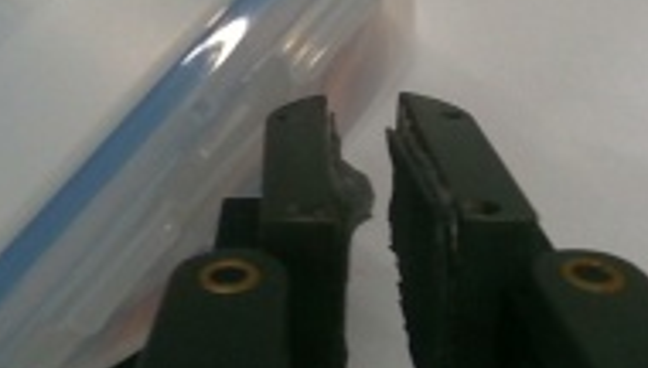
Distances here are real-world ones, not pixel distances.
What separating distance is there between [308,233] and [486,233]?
1.8 centimetres

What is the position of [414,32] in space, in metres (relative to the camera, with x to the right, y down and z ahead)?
(0.020, -0.034, 0.165)

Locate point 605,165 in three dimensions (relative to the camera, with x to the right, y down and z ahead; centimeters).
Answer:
(5.5, -0.4, 14.8)

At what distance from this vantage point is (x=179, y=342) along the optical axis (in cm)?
6.3

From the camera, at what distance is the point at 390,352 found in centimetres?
14.2

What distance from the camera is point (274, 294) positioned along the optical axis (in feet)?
0.23

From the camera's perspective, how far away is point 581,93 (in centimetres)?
15.4

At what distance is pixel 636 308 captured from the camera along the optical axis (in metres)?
0.07

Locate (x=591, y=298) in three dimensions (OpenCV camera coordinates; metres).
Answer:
(0.024, 0.010, 0.069)

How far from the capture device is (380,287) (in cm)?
14.2

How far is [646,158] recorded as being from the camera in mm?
148

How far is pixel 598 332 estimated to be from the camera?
0.212ft

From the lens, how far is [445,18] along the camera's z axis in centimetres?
16.6

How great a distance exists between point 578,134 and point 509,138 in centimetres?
1.3
